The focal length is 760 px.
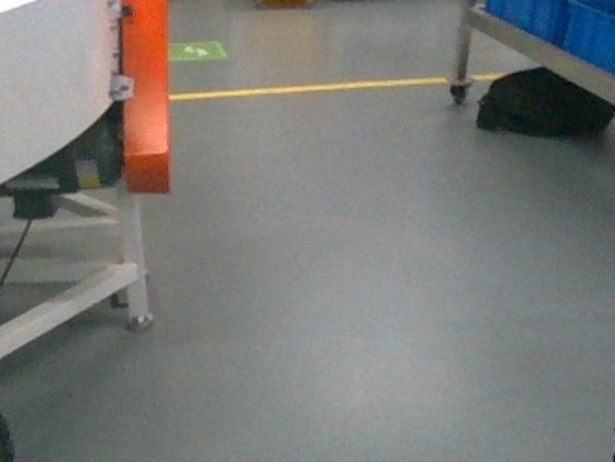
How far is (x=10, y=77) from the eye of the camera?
102.0 cm

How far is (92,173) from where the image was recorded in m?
1.367

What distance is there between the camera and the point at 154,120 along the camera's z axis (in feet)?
4.470

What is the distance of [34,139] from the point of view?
1.089 metres

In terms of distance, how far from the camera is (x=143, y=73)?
4.472 ft

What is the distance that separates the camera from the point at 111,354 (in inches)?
65.43
